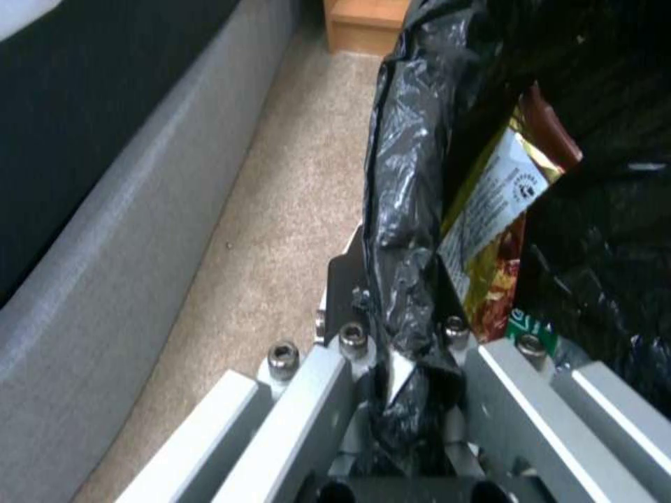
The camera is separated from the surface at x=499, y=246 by 203 mm.
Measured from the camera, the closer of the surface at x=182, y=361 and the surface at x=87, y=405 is the surface at x=87, y=405.
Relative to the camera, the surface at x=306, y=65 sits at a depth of 776 mm.
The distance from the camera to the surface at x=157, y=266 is 445 mm.
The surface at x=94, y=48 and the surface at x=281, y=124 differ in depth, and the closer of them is the surface at x=94, y=48.
